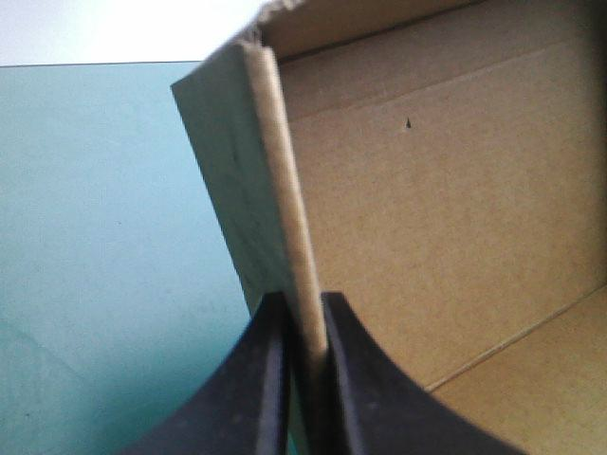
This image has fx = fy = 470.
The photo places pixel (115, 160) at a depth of 429 mm.
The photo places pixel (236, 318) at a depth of 394 mm.
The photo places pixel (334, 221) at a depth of 191 mm.
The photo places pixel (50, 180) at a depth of 392 mm.
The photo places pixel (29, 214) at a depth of 369 mm.
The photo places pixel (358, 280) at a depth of 197 mm.
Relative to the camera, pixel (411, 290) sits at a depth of 207 mm.
